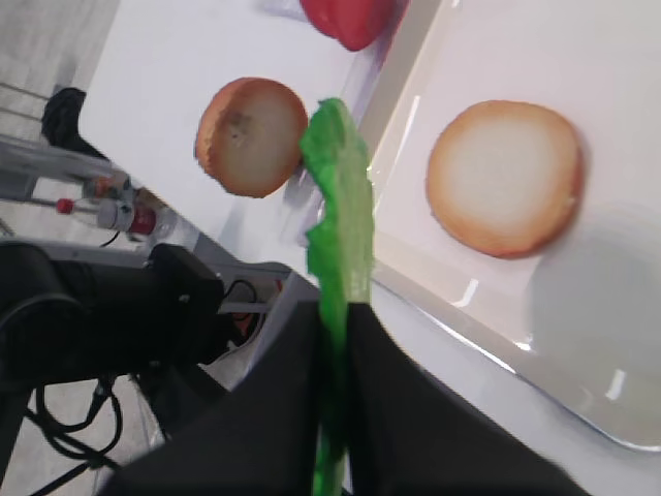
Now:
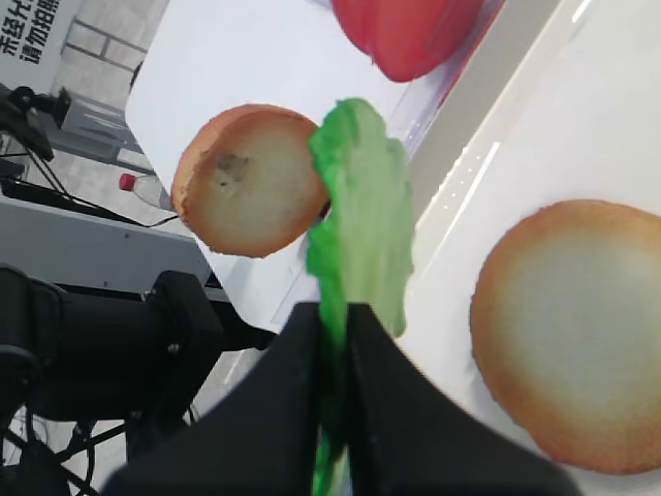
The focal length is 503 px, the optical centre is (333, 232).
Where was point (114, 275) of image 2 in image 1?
hidden
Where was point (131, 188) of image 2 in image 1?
[70, 211]
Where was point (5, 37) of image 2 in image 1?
out of view
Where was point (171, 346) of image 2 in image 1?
[182, 297]
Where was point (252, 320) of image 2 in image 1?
[251, 258]
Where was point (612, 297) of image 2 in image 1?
[509, 152]
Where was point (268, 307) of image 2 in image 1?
[265, 243]
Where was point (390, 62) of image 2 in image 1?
[346, 35]
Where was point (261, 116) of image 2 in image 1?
[257, 83]
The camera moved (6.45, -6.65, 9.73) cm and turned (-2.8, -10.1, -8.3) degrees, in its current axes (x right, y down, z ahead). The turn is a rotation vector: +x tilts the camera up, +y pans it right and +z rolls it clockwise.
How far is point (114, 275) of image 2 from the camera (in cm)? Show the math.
In image 1: hidden, so can't triangulate
Estimated depth ≈ 90.0 cm
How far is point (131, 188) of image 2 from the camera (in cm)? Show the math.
In image 1: (70, 211)
Lens distortion: small
With the camera's turn undone = (70, 211) rotated by (2.8, 10.1, 8.3) degrees = (180, 159)
Shift in x = 180 − 131 = 49 px
Pixels from centre = 180 − 333 = -153 px
Depth = (focal length × move right − pixels from centre × move ahead) ÷ shift = (503 × 6.45 − (-153) × 9.73) ÷ 49 = (3244.35 − (-1488.69)) ÷ 49 = 4733.04 ÷ 49 = 96.6 cm
